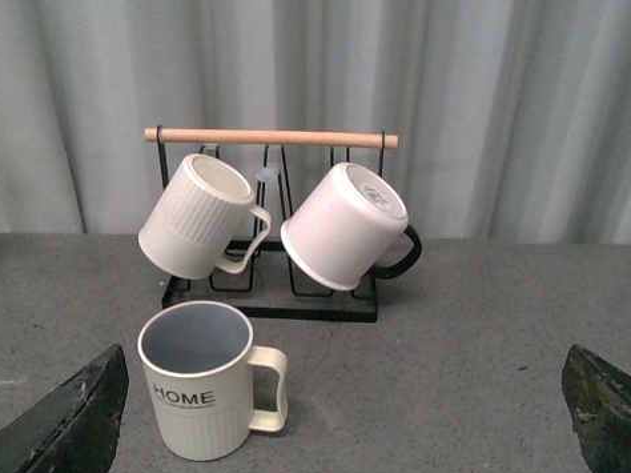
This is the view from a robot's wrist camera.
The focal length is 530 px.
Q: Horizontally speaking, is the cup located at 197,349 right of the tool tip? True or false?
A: False
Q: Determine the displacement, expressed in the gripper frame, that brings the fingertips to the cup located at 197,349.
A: 3.4 inches to the left, 9.1 inches down and 10.3 inches forward
